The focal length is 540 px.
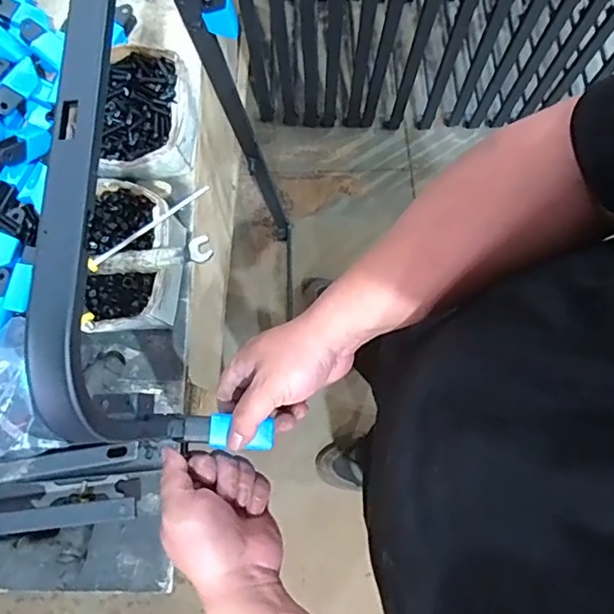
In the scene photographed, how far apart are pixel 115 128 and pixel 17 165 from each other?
0.134 m

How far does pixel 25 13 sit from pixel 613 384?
0.784 meters

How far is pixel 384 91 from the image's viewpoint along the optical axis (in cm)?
153.9

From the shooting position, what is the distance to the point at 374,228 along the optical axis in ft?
4.775

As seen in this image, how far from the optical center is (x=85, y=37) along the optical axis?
1.144 feet

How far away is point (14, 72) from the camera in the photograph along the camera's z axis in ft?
2.091

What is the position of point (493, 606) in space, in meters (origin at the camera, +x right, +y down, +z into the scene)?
(0.088, 0.141, 0.285)

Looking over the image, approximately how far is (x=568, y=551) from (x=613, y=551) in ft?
0.070

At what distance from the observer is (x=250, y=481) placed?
0.476 meters

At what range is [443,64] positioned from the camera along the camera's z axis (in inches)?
59.89

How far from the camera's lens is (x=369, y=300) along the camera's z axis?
0.426m

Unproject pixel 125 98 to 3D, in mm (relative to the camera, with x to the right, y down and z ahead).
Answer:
(-222, -255, 614)

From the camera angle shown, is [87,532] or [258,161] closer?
[87,532]

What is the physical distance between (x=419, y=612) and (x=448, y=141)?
1.377m

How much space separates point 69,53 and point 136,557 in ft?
1.601

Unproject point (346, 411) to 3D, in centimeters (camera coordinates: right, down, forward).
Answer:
(9.1, 24.4, 133.8)

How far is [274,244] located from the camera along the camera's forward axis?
1403 millimetres

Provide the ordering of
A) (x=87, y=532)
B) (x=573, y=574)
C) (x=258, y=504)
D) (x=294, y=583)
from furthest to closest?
(x=294, y=583), (x=87, y=532), (x=258, y=504), (x=573, y=574)

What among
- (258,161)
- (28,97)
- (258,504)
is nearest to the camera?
(258,504)

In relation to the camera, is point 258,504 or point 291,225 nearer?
point 258,504

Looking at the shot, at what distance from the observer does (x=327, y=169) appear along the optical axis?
4.852 ft

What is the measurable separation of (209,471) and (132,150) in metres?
0.368

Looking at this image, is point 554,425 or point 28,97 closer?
point 554,425
